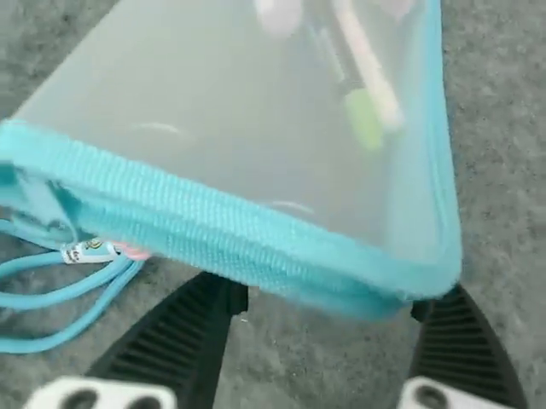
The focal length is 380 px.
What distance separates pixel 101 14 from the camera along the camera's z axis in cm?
20.6

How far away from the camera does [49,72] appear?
0.20m

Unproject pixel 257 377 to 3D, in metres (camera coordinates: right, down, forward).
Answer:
(-0.011, 0.080, 0.179)

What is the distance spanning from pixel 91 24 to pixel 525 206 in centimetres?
25.4

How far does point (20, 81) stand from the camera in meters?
0.19

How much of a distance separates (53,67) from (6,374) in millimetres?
148

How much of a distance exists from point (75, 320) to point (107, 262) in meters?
0.03

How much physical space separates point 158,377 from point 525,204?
0.21 metres

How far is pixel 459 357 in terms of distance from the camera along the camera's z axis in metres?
0.09

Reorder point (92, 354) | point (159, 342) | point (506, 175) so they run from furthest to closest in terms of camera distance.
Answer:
1. point (506, 175)
2. point (92, 354)
3. point (159, 342)

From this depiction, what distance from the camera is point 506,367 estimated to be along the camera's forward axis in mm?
83

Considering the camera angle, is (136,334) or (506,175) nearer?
(136,334)

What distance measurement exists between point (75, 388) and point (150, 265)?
114 millimetres

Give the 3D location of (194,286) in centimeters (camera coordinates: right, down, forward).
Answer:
(-2.5, 2.3, 11.0)

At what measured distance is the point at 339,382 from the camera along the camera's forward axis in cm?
18.2

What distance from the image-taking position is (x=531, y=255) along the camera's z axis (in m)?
0.21

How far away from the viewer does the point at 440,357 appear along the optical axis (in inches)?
3.38

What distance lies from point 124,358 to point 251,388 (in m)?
0.11

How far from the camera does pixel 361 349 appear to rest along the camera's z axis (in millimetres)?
186

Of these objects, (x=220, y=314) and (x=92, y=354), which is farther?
(x=92, y=354)

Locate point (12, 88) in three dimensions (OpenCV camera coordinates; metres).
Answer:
(-0.134, -0.059, 0.192)

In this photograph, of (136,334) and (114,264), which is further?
(114,264)

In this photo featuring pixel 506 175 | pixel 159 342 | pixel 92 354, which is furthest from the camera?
pixel 506 175
